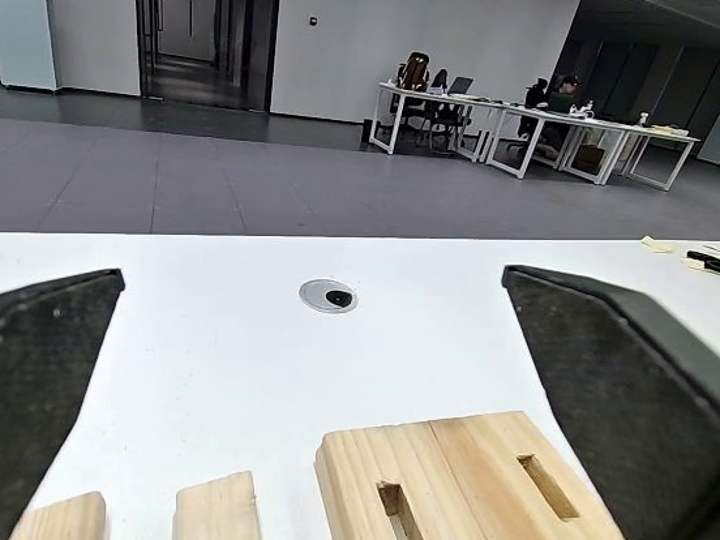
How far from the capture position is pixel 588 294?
2.91 inches

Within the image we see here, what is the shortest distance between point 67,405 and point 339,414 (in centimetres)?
22.3

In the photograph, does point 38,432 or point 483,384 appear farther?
point 483,384

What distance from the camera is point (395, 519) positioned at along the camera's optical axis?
20.9 cm

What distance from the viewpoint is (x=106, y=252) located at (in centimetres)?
39.0

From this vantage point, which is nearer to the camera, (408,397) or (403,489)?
(403,489)

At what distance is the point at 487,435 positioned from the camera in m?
0.26

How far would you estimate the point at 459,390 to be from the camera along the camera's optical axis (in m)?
0.33

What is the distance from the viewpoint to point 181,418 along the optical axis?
0.25m

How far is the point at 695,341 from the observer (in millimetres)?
63

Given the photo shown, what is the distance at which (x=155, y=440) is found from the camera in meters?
0.23

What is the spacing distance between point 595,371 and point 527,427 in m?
0.23

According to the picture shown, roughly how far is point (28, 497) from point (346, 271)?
0.40 meters

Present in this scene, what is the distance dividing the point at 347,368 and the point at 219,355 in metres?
0.10

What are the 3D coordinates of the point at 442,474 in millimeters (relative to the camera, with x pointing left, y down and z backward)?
(-46, 114, -224)

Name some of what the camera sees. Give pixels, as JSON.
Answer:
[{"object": "white cabinet", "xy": [21, 28]}]

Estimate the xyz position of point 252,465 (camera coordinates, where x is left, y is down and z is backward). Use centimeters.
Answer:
(6.3, 11.5, -22.9)

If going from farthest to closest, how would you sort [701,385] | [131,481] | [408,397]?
[408,397]
[131,481]
[701,385]
